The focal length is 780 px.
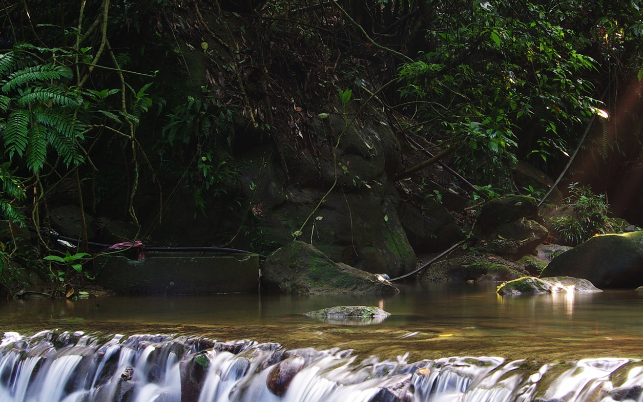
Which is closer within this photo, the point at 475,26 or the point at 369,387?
the point at 369,387

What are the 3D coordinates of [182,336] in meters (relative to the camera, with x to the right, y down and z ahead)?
(-0.80, 0.79, 4.57)

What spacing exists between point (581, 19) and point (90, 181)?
594cm

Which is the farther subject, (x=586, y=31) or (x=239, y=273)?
(x=586, y=31)

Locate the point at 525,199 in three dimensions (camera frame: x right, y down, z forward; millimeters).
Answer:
(2920, -20, 10958)

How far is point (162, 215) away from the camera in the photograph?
354 inches

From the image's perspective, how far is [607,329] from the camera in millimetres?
4776

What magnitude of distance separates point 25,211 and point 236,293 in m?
2.16

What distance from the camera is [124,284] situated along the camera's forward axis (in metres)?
7.78

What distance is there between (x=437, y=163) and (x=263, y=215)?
3727 millimetres

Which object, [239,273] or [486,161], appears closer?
[239,273]

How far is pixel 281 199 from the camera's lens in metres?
9.19

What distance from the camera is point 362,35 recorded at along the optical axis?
11.3 meters

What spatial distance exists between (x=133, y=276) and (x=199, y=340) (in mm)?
3596

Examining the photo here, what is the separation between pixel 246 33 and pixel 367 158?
2.13 meters

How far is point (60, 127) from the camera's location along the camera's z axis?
6801 mm

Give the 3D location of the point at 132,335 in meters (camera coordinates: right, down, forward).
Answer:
(-1.11, 0.80, 4.69)

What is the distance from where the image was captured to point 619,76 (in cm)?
1312

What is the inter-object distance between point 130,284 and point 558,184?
8.51 meters

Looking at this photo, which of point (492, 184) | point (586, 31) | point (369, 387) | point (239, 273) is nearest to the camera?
point (369, 387)

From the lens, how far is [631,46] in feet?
32.3

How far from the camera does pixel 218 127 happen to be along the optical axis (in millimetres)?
8867

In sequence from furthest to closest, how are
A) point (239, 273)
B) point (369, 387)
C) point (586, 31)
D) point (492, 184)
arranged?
point (492, 184)
point (586, 31)
point (239, 273)
point (369, 387)
